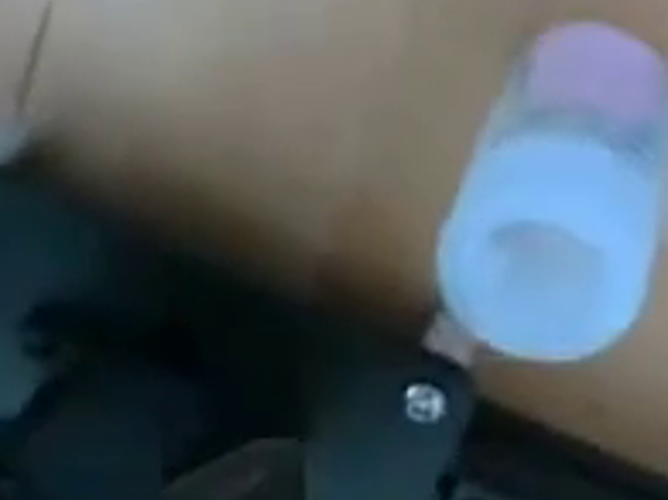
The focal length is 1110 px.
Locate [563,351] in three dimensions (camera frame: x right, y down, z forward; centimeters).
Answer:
(3.5, 1.5, 16.4)

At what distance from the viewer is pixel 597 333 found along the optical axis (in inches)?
6.32

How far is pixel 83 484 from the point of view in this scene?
20.7 centimetres

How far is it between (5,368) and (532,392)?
118 mm

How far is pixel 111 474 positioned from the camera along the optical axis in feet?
0.681

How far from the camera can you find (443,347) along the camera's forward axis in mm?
243

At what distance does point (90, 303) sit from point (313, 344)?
0.048 metres

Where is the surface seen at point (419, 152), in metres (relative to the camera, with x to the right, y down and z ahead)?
(0.018, -0.020, 0.228)

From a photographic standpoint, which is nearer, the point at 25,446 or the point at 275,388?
the point at 25,446

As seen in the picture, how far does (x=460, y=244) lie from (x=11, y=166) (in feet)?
0.441

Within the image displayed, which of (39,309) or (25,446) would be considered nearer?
(25,446)

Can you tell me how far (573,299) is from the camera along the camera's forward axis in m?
0.159

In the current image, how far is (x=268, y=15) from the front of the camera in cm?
22.2

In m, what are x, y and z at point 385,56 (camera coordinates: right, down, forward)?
(0.011, -0.037, 0.219)

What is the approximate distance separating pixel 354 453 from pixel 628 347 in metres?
0.065

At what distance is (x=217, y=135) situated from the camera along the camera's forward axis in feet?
0.793

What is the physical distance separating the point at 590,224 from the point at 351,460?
0.357 feet

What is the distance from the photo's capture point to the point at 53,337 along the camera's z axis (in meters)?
0.251

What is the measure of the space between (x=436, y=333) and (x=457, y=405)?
0.023 meters

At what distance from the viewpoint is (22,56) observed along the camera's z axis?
0.809 ft
